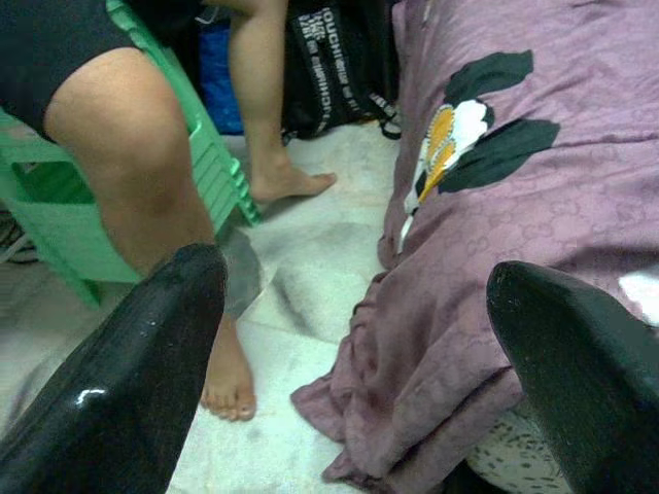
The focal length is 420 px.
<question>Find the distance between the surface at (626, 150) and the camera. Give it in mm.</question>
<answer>Approx. 260 millimeters.</answer>
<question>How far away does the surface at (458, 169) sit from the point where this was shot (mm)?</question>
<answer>Approx. 337 millimeters.</answer>
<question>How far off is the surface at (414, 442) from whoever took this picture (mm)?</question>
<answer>Approx. 314 millimeters.</answer>
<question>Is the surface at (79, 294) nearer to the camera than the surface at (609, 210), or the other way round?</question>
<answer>The surface at (609, 210).</answer>
